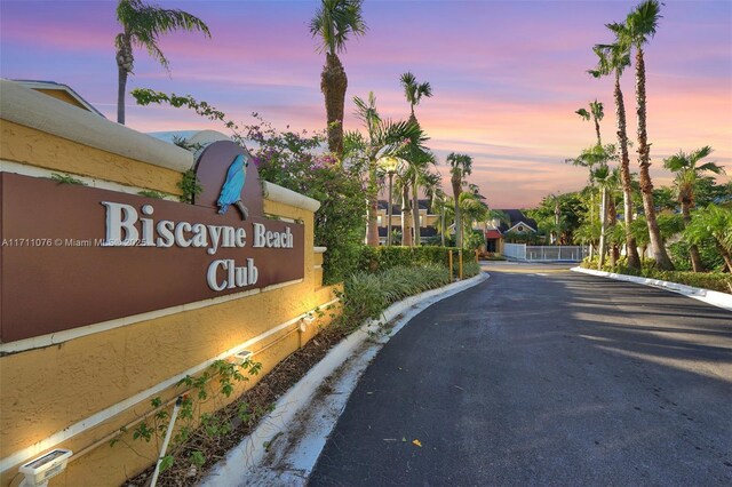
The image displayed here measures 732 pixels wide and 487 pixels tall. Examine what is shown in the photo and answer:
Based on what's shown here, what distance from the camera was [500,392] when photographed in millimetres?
5191

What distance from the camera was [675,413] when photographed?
4.56 m

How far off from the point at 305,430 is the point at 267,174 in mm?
4905

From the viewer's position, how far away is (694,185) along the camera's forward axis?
20.2 metres

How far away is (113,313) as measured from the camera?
290 cm

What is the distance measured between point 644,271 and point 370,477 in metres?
22.0

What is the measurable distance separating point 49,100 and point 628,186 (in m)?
28.1

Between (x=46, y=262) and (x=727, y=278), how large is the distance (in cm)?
1798

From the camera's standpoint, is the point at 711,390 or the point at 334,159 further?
the point at 334,159

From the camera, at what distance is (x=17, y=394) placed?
228cm

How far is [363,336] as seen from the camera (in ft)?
25.8

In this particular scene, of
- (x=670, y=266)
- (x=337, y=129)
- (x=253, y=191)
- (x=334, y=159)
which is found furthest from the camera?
(x=670, y=266)

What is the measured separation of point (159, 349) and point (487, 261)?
51.4 metres

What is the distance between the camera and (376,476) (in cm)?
345

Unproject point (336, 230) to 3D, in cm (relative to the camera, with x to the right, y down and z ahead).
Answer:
(-55, -25, 841)

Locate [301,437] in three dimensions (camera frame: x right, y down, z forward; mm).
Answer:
(-593, 1778, 4105)

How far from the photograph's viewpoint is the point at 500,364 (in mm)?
6328

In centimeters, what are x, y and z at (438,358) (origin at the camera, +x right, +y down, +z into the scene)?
(108, 170, 664)

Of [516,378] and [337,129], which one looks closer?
[516,378]

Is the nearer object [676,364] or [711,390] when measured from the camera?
[711,390]

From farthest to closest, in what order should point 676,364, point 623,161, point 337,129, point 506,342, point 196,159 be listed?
point 623,161 → point 337,129 → point 506,342 → point 676,364 → point 196,159

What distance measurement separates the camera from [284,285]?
19.4ft

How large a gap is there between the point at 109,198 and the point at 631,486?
415cm
